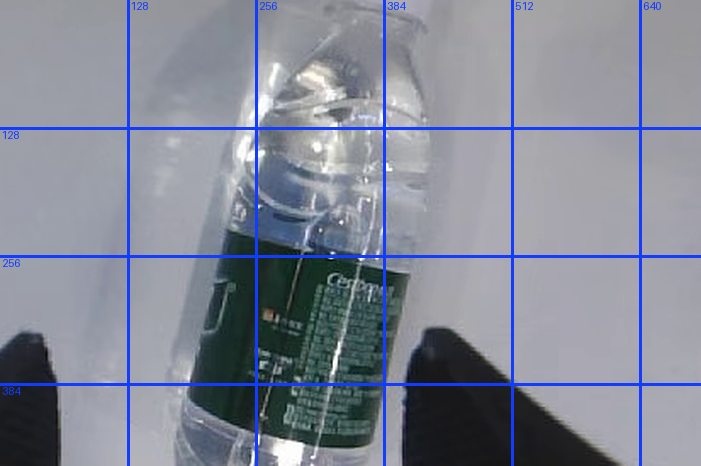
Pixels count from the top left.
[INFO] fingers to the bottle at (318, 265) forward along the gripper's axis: 105 mm.
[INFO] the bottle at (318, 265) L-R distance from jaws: 28 mm to the right.
